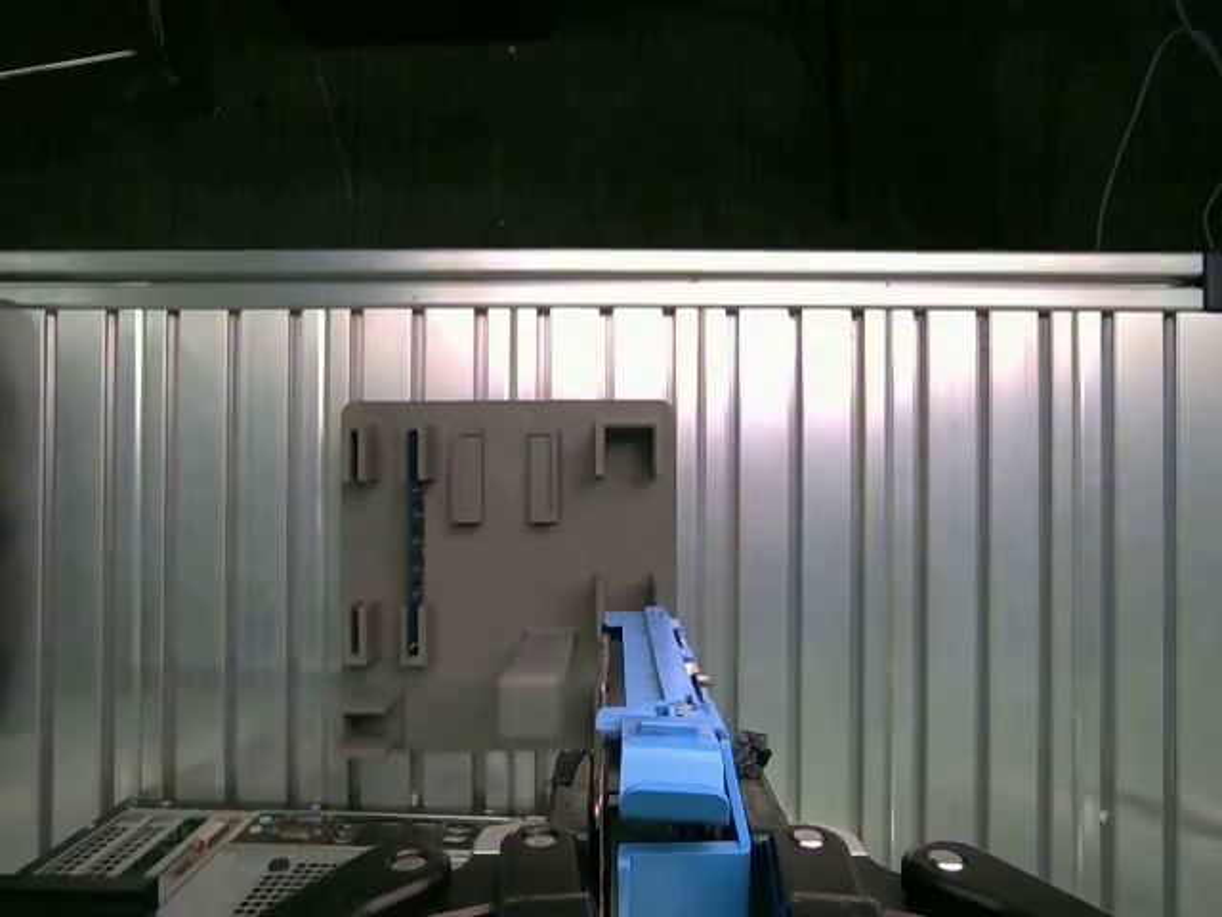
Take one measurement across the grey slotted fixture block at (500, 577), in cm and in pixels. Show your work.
True size ~ 20.6 cm
Opposite edges: (342, 577), (674, 577)
Apparent size = 674 - 342 = 332 px
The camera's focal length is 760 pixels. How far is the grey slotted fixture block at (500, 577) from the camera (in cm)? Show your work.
Distance from the camera = focal length * true size / apparent size = 760 * 20.6 / 332 = 47.2 cm
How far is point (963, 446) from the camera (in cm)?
47.6
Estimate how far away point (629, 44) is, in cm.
129.8
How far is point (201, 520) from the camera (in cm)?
47.7
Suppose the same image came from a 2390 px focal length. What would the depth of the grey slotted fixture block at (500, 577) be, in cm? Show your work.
Distance from the camera = focal length * true size / apparent size = 2390 * 20.6 / 332 = 148.3 cm
